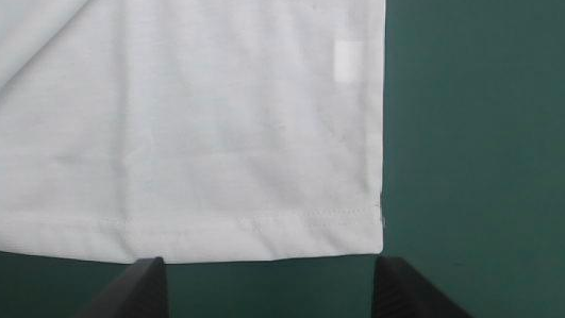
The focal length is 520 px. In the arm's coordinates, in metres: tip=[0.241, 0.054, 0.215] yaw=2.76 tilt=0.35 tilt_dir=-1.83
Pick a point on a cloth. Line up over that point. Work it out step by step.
Cloth: at (142, 90)
Spot straight below the gripper: (274, 220)
Error right in the picture ≈ -0.066 m
Error up in the picture ≈ 0.062 m
Picture right, in the arm's axes = (cos(yaw), sin(yaw)) = (cos(2.76), sin(2.76)) = (-0.928, 0.372)
Picture up, in the arm's axes = (-sin(yaw), cos(yaw)) = (-0.372, -0.928)
Move = error right * picture right + error up * picture up = -0.066 * (-0.928, 0.372) + 0.062 * (-0.372, -0.928) = (0.038, -0.082) m
Goal = tip + move = (0.241, 0.054) + (0.038, -0.082) = (0.279, -0.028) m
Length of the move = sqrt(0.038^2 + (-0.082)^2) = 0.090 m
Lined up already (within 0.02 m)? 0.090 >= 0.02, so no
